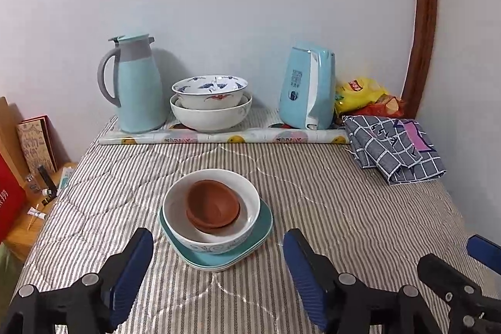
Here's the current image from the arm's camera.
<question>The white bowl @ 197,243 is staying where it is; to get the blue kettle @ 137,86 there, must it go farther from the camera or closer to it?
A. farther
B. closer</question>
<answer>B. closer</answer>
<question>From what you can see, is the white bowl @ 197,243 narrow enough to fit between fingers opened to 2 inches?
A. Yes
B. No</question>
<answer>B. No</answer>
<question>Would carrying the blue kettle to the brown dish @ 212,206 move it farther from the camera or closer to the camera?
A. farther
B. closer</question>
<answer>B. closer</answer>
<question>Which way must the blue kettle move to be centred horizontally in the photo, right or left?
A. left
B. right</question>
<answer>B. right</answer>
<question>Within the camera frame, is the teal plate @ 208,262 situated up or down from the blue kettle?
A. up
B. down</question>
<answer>B. down</answer>
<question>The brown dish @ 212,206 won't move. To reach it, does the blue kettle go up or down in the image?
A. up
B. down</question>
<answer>B. down</answer>
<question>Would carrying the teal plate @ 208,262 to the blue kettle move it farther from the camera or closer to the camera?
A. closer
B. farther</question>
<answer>B. farther</answer>
